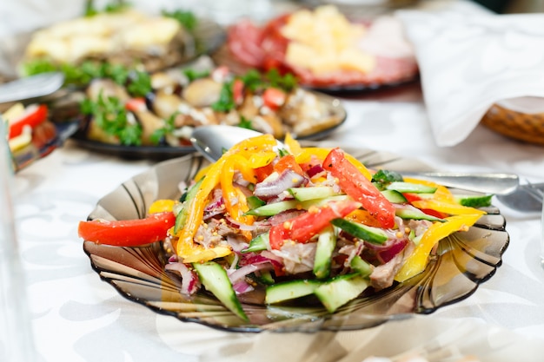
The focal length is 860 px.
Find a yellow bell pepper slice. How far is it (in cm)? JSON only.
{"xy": [207, 189], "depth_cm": 49.7}
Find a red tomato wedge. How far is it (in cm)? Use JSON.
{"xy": [128, 230], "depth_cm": 49.7}
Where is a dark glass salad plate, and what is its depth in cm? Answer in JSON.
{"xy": [354, 314], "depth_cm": 43.5}
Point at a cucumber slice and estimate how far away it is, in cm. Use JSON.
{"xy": [293, 205], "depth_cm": 47.9}
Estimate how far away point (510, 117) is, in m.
0.658
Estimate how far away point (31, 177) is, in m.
0.659
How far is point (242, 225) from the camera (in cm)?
48.1
